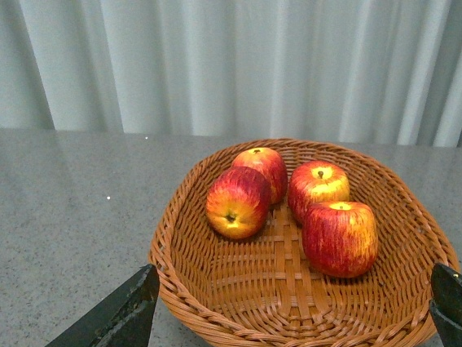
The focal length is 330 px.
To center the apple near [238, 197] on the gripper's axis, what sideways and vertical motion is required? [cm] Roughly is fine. left 3 and down 8
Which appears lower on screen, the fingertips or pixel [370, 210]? the fingertips
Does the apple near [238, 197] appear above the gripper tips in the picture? yes
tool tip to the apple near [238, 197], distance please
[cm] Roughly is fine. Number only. 21
